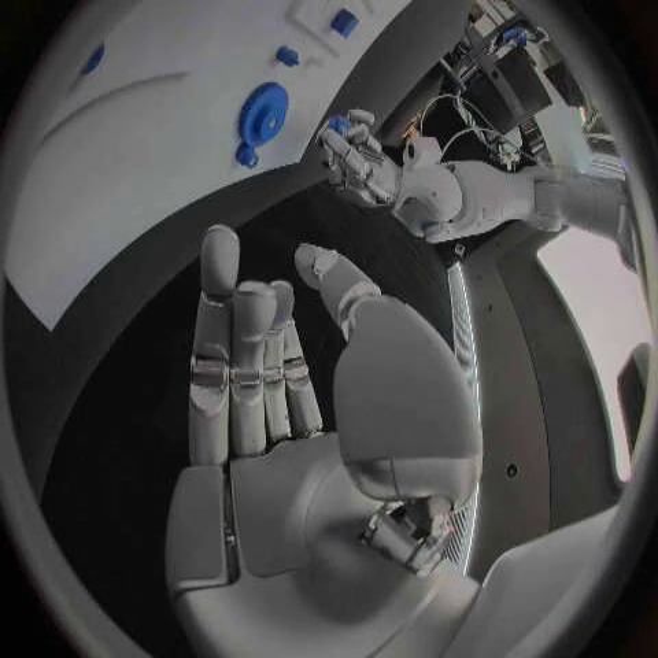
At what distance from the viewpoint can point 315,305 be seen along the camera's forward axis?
2.572 feet

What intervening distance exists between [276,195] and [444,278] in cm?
245.1

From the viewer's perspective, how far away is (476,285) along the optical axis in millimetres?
1734

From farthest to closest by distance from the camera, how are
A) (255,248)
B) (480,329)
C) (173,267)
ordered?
(480,329)
(255,248)
(173,267)

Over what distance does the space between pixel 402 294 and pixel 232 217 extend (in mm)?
1239

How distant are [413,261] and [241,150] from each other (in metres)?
1.712

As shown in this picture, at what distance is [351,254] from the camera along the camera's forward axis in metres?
1.057

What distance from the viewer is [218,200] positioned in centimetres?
19.3

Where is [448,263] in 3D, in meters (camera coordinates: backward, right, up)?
(-2.306, 1.825, 0.753)

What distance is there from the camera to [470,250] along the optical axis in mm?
2061

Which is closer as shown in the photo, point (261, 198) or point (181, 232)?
point (181, 232)

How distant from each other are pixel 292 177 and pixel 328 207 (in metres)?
0.827

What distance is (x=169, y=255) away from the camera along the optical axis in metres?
0.171

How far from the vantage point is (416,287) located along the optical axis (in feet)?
4.719

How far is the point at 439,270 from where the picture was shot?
201.1cm

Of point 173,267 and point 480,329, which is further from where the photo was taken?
point 480,329

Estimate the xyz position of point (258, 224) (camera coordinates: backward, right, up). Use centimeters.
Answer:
(-76.1, -30.1, 37.7)

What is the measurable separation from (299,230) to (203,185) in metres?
0.790

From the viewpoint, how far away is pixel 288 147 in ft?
0.735

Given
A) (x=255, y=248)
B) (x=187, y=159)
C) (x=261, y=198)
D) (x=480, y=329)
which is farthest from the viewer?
(x=480, y=329)

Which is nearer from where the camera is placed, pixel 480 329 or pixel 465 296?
pixel 480 329

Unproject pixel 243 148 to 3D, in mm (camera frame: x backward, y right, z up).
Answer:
(-150, -86, 152)
